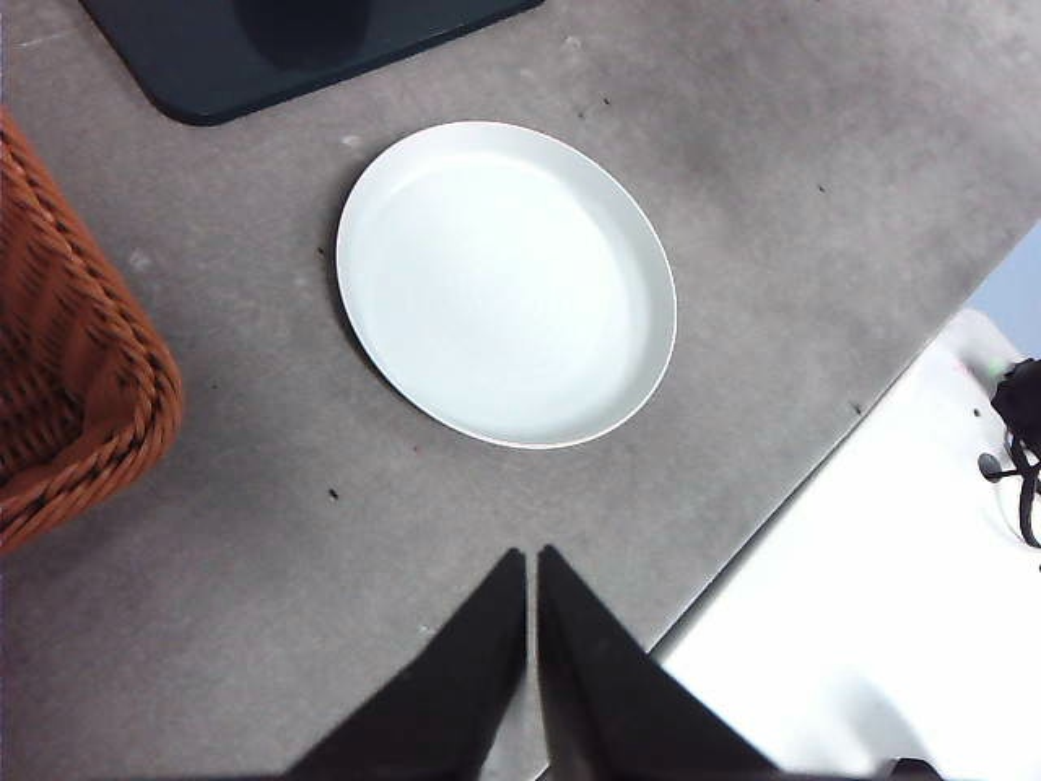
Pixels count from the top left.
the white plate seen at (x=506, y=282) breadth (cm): 18.9
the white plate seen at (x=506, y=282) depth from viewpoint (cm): 39.9
